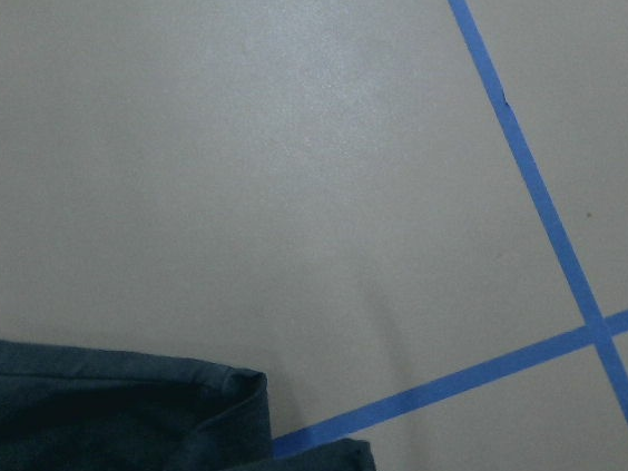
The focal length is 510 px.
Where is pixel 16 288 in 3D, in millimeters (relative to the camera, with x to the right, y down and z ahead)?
(-147, 26, 257)

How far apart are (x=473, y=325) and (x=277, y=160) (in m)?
0.132

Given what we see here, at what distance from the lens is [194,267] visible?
261 millimetres

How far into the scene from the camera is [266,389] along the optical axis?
0.245 metres

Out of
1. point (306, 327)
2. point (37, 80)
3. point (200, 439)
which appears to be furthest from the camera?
point (37, 80)

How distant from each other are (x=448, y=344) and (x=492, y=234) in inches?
2.45

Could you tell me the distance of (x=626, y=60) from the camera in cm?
29.0

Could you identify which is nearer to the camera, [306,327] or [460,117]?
[306,327]

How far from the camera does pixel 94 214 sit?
0.872 ft

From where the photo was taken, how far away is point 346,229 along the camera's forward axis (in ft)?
0.874

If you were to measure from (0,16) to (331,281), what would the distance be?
236 mm

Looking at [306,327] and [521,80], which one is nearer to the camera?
[306,327]

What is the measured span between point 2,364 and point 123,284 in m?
0.065

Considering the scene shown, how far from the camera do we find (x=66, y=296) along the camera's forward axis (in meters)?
0.257

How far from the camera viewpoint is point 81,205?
266 millimetres

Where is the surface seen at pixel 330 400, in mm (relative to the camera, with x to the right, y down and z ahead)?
(8, 79, 249)

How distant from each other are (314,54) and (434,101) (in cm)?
7.2

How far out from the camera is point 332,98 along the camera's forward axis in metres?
0.281

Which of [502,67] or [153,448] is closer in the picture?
[153,448]

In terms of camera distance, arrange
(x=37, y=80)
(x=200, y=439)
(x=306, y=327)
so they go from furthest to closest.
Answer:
(x=37, y=80) → (x=306, y=327) → (x=200, y=439)

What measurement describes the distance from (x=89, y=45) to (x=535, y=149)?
0.251 metres

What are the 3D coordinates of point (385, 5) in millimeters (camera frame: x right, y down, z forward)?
(41, -133, 293)

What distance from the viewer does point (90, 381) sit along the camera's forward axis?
0.245m
